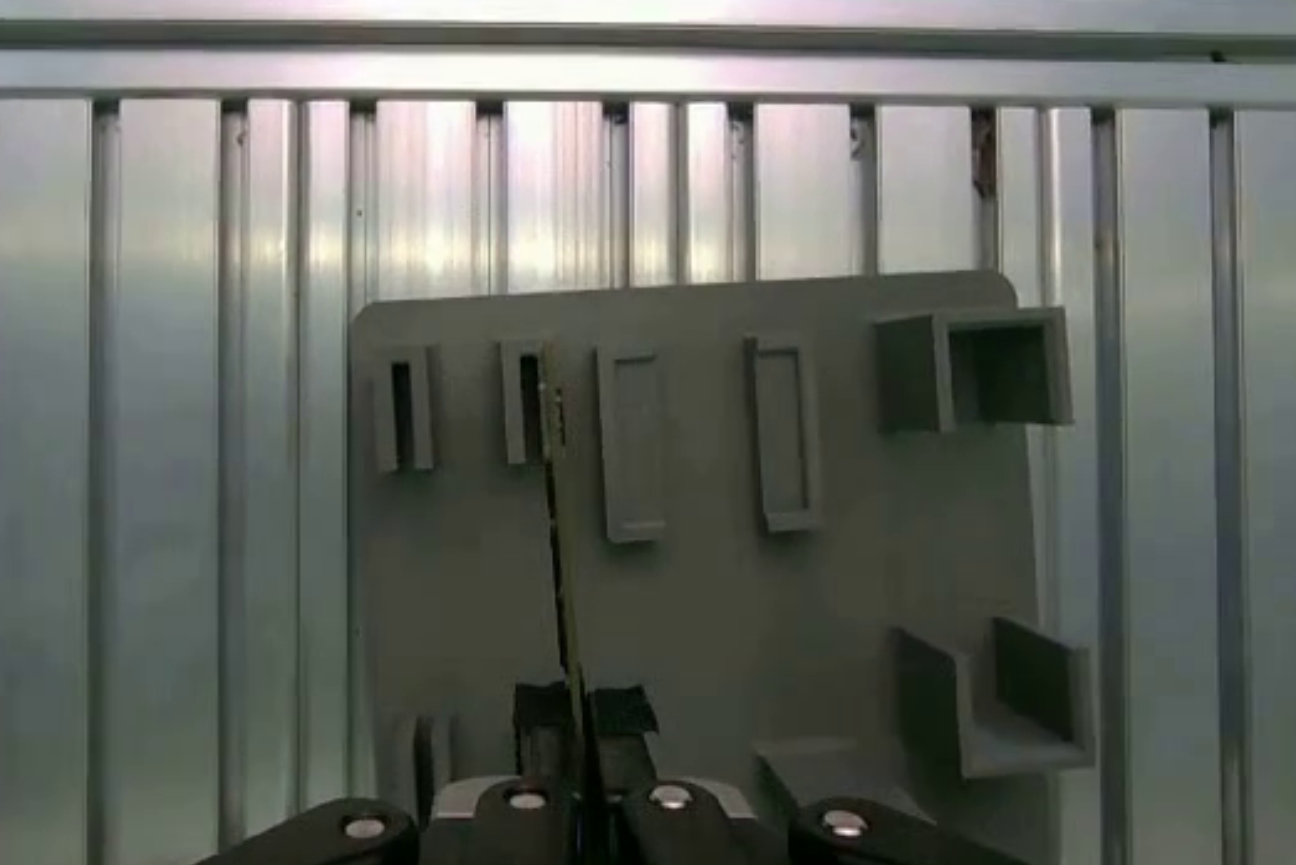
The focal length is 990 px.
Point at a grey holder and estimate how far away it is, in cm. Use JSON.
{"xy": [1029, 724], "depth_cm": 27.9}
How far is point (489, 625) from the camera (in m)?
0.296
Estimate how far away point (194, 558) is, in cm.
30.1
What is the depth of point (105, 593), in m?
0.301
